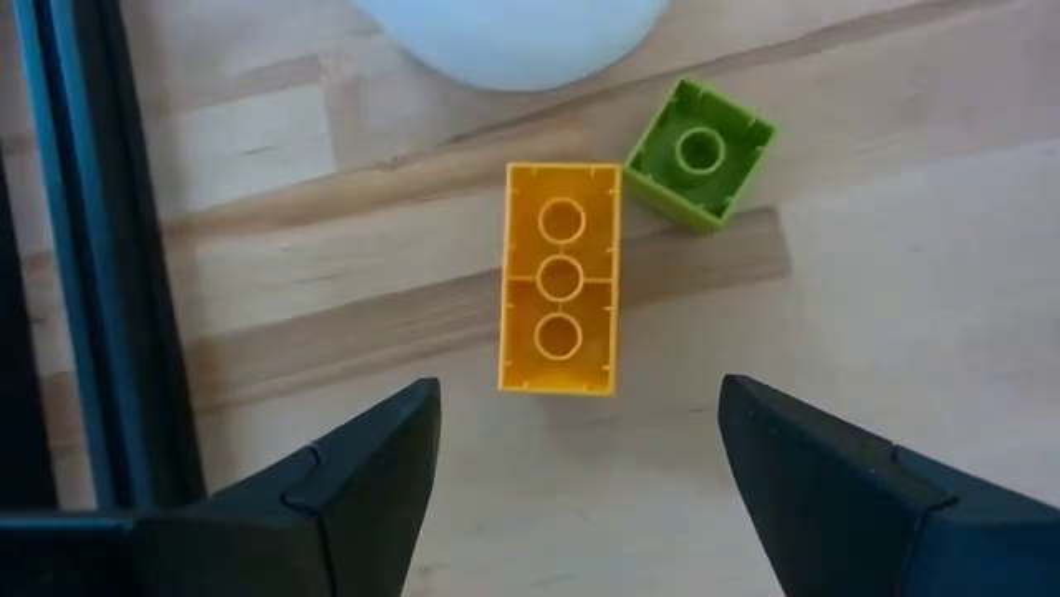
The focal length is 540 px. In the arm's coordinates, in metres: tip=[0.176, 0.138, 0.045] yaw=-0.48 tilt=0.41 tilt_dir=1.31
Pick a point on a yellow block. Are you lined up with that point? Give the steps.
Yellow block: at (562, 276)
Going straight down, the gripper lands at: (585, 380)
Gap right in the image ≈ -0.006 m
Gap up in the image ≈ 0.029 m
Image right, in the arm's axes = (cos(yaw), sin(yaw)) = (cos(-0.48), sin(-0.48)) = (0.887, -0.462)
Image up, in the arm's axes = (-sin(yaw), cos(yaw)) = (0.462, 0.887)
Move = gap right × image right + gap up × image up = -0.006 × (0.887, -0.462) + 0.029 × (0.462, 0.887) = (0.008, 0.028) m
New position = tip + move = (0.176, 0.138) + (0.008, 0.028) = (0.184, 0.166) m
Length of the move = √(0.008² + 0.028²) = 0.029 m
Lined up (within 0.02 m)? 0.029 ≥ 0.02, so no
